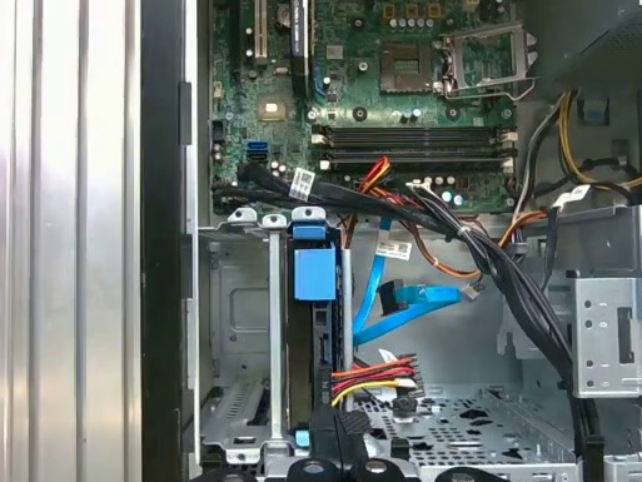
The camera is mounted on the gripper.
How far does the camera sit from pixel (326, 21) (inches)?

It's about 16.0 in away.

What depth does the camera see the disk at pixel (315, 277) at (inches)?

About 10.1 in from the camera.

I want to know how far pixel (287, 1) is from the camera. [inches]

It's about 15.9 in away.

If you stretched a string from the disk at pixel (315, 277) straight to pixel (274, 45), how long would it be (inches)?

I'd say 9.1 in.

